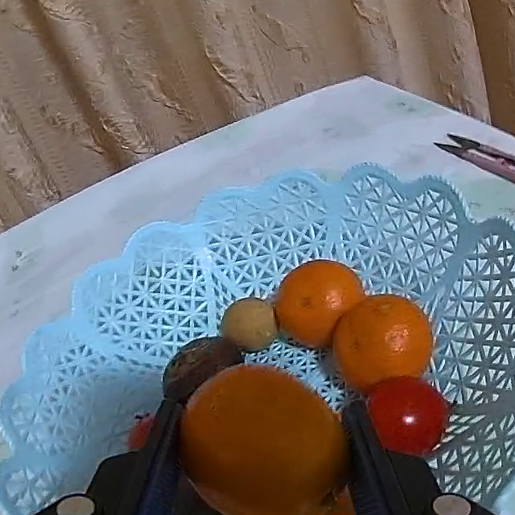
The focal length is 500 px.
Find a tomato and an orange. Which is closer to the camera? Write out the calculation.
Tomato: at (405, 408), depth ≈ 15.5 cm
Orange: at (261, 445), depth ≈ 9.6 cm
Comparison: 9.6 < 15.5
Answer: orange
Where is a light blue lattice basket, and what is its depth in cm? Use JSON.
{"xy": [95, 365], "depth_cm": 22.9}
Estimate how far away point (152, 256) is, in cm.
25.5
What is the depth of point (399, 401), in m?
0.157
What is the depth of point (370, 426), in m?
0.104
